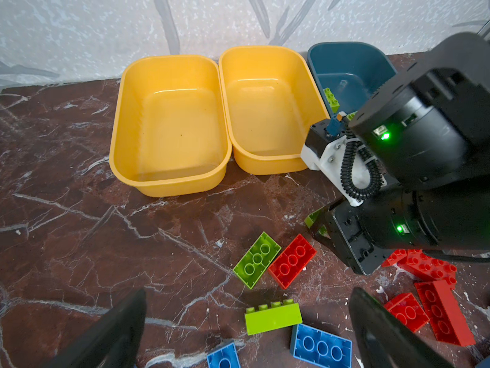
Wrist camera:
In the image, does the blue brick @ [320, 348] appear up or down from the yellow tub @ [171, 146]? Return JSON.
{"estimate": "down"}

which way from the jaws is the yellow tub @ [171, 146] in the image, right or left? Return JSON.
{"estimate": "left"}

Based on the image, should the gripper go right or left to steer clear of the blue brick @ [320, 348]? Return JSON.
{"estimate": "left"}

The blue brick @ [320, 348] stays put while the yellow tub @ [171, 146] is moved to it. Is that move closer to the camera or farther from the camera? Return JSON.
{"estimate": "closer"}

